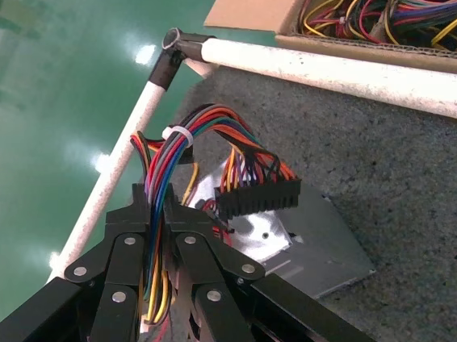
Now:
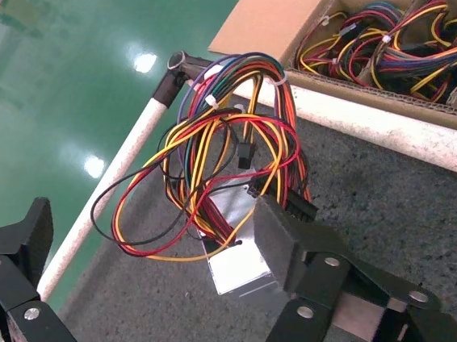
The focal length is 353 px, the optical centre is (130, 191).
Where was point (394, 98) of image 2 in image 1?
[413, 52]
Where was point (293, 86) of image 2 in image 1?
[298, 52]
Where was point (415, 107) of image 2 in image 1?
[439, 59]
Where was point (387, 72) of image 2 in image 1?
[402, 24]
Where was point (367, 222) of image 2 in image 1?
[391, 193]
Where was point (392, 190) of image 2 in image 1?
[417, 156]
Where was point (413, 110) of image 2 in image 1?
[438, 62]
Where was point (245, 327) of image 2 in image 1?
hidden
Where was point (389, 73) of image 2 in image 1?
[405, 25]
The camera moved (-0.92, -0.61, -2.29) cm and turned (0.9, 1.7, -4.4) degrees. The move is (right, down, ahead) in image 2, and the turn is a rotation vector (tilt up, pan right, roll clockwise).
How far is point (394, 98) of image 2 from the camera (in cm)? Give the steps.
Same point in image 1: (413, 52)
Lens distortion: too large to triangulate
Depth ≈ 29.5 cm
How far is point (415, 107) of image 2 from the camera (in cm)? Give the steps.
Same point in image 1: (439, 59)
Lens distortion: small
Without the rotation = (439, 59) rotated by (-0.9, -1.7, 4.4) degrees = (428, 91)
Parallax in y = 91 - 107 = -16 px
Pixels from centre = 91 - 191 = -100 px
Depth = (focal length × move down - pixels from centre × move ahead) / parallax = (353 × (-0.61) - (-100) × (-2.29)) / (-16) = (-215.33 - 229) / (-16) = -444.33 / (-16) = 27.8 cm
